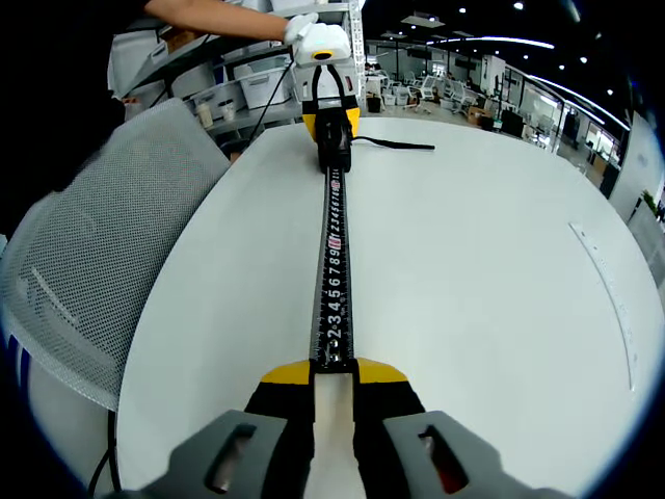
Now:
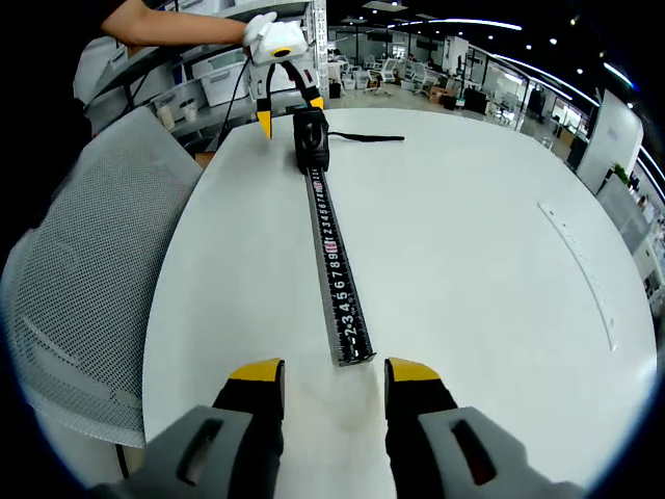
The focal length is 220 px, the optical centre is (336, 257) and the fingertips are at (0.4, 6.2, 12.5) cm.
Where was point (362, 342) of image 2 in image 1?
[345, 347]
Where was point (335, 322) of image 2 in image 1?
[319, 320]
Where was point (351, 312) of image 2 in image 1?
[340, 312]
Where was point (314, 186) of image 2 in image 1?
[331, 185]
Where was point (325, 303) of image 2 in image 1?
[316, 299]
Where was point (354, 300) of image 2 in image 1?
[346, 301]
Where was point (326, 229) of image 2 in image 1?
[334, 225]
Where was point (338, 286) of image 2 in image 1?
[332, 283]
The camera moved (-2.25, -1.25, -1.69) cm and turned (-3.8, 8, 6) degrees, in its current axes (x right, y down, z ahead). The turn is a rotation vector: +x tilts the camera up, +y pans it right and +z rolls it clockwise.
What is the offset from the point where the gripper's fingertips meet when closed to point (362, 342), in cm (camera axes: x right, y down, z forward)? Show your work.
Same point in image 1: (345, 347)
Lens distortion: small
Without the rotation = (345, 347) rotated by (3.8, -8, -6) degrees = (323, 331)
Disparity in x = 323 − 362 = -39 px
Pixels from centre = 323 − 336 = -13 px
Depth = (focal length × move right − pixels from centre × move ahead) ÷ disparity = (220 × (-2.25) − (-13) × (-1.69)) ÷ (-39) = (-495 − 21.97) ÷ (-39) = -516.97 ÷ (-39) = 13.3 cm
Right of the camera ≈ 1.7 cm
Down from the camera ≈ 5.4 cm
Offset = (right, down, depth) − fingertips = (1.7, 5.4, 13.3) − (0.4, 6.2, 12.5) = (1.3, -0.8, 0.8) cm
Would the fingertips close on that exact spot? maybe
